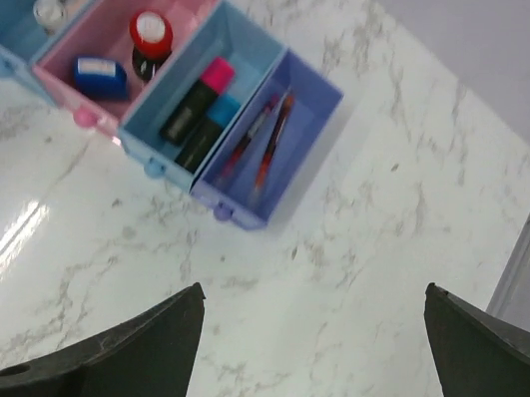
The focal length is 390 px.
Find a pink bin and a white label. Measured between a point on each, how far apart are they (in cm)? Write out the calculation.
Pink bin: at (101, 34), depth ≈ 36.0 cm
White label: at (150, 24), depth ≈ 33.5 cm
Gap in the image plane ≈ 5.7 cm
Depth gap = 36.0 - 33.5 = 2.5 cm
Distance = sqrt(gap in the image plane^2 + depth gap^2) = sqrt(5.7^2 + 2.5^2) = 6.2 cm
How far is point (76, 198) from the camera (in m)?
0.377
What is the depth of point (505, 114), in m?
0.565
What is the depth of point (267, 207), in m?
0.401
